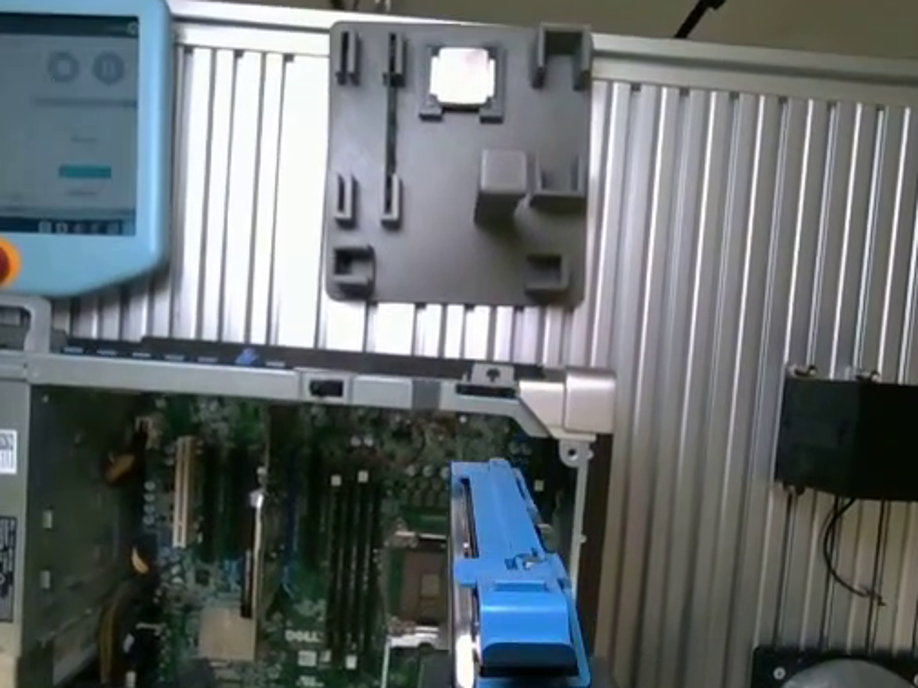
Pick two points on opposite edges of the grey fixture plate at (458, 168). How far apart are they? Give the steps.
True span ≈ 21.7 cm
Edges: (451, 302), (461, 26)
Span in pixels = √((461 - 451)² + (302 - 26)²) = 276 px
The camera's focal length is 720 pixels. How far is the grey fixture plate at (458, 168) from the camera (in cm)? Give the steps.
Distance = focal length · true span / span in pixels = 720 · 21.7 / 276 = 56.6 cm
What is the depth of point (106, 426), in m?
0.509
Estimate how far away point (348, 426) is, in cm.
56.5
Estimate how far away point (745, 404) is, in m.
0.588
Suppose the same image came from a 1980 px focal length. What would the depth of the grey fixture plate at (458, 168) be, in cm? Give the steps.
Distance = focal length · true span / span in pixels = 1980 · 21.7 / 276 = 155.7 cm
